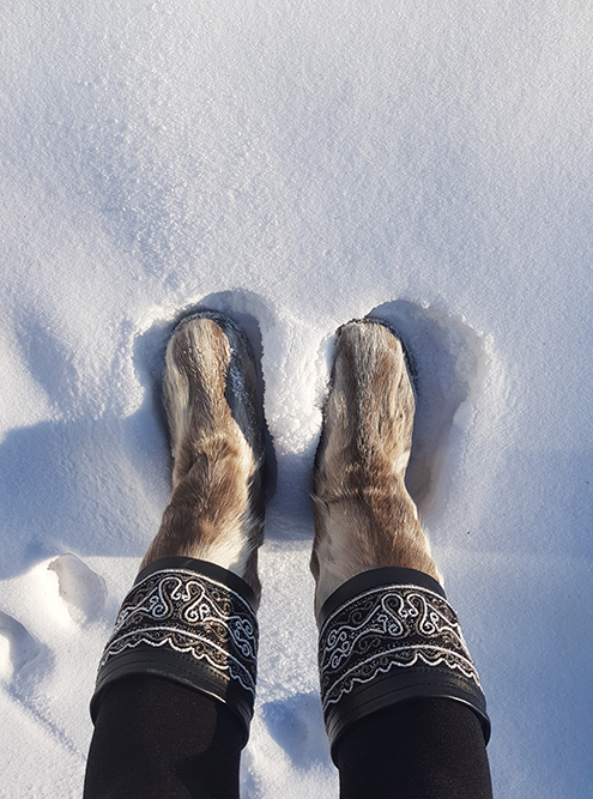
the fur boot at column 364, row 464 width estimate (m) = 0.095
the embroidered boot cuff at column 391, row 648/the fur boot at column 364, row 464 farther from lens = fur boot
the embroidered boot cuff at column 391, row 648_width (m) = 0.125
